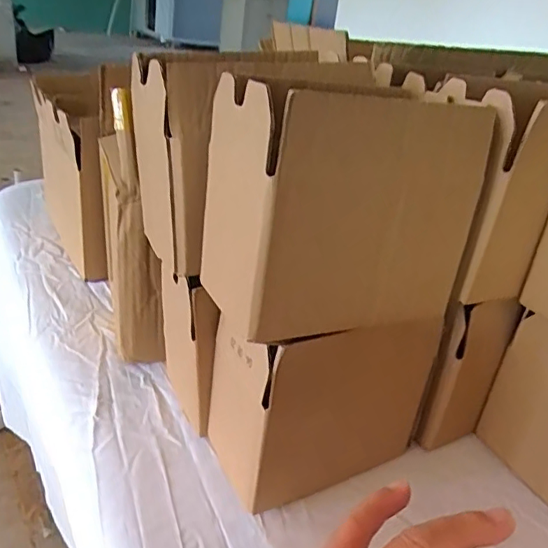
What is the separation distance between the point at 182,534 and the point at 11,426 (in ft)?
2.705

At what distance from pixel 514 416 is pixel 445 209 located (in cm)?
24.6

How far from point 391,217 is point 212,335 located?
7.41 inches

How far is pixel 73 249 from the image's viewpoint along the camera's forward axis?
48.04 inches

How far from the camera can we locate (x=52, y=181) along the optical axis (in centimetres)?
104.4

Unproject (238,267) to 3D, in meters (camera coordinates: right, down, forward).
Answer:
(-0.026, -0.005, 0.395)

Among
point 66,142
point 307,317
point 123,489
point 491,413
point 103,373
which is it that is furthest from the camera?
point 66,142

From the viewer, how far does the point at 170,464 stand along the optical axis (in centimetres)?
48.1

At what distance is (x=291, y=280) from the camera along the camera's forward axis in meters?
0.353

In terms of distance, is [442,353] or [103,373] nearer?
[442,353]

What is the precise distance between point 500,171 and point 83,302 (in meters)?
0.538

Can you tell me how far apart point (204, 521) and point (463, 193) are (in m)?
0.323

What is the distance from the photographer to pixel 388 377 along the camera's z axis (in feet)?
1.456

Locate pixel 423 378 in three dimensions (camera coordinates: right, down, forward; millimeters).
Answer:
(130, 91, 470)

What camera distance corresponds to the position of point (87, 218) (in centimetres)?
73.8

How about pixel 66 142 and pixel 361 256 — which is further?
pixel 66 142

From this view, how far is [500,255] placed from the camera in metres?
0.444

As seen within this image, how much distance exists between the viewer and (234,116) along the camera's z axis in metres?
0.340

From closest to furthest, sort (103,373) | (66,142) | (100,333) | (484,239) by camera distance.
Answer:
(484,239) → (103,373) → (100,333) → (66,142)

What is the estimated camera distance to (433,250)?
39.3 centimetres

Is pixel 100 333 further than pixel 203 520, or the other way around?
pixel 100 333

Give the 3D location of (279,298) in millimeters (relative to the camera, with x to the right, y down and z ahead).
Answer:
(3, 16, 352)

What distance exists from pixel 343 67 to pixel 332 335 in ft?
0.702
